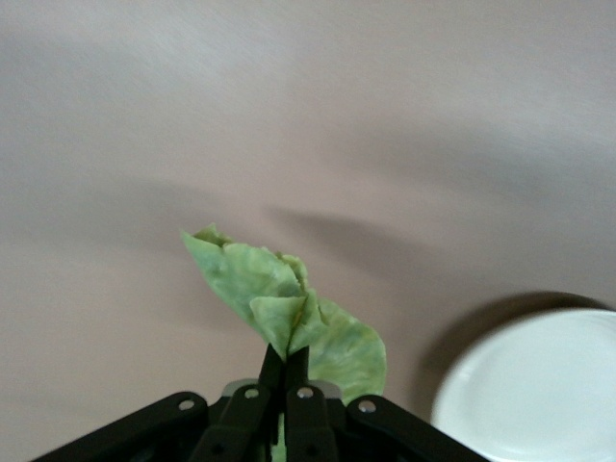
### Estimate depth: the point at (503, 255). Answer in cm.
The camera is 27.6 cm from the point at (503, 255).

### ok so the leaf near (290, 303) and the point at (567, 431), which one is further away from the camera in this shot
Farther: the point at (567, 431)

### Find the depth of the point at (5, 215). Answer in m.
0.282 m, roughly.

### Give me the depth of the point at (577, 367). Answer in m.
Somewhere near 0.299 m.

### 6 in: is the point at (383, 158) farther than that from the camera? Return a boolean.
True

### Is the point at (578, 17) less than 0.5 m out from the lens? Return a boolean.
True

